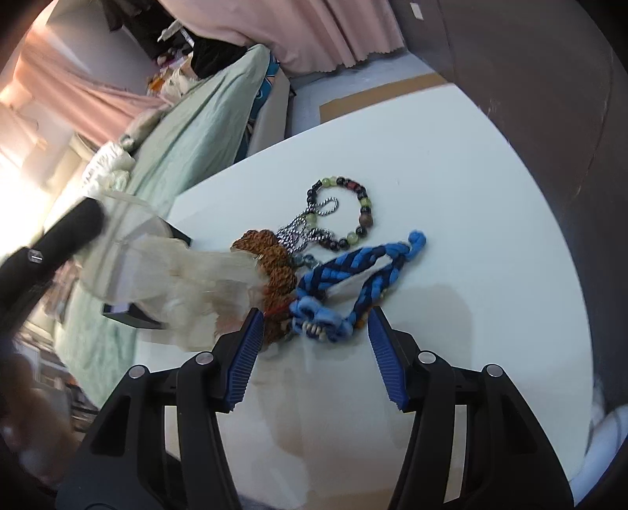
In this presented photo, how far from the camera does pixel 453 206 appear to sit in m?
0.144

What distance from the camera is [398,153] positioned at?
7.32 inches

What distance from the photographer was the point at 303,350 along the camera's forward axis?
0.495ft

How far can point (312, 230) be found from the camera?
189mm

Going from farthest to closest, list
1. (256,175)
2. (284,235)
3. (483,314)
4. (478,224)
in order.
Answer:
1. (256,175)
2. (284,235)
3. (478,224)
4. (483,314)

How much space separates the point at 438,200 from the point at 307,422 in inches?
6.78

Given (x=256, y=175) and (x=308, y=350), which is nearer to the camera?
(x=308, y=350)

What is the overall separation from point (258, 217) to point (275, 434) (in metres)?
0.191

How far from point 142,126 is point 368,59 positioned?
1.638 meters

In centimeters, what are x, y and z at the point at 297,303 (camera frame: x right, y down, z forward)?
(-1.0, 3.0, 13.7)

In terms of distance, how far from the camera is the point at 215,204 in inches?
11.13

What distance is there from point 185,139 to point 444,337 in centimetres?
71.8

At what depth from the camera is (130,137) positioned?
3.955 feet

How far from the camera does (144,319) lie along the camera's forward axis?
193 millimetres

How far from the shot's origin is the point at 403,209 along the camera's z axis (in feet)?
0.533

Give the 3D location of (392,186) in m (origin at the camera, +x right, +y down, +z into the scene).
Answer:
(0.060, -0.050, 0.175)

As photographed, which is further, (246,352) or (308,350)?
(308,350)

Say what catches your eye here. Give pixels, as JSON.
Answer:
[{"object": "blue braided cord", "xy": [353, 266]}]
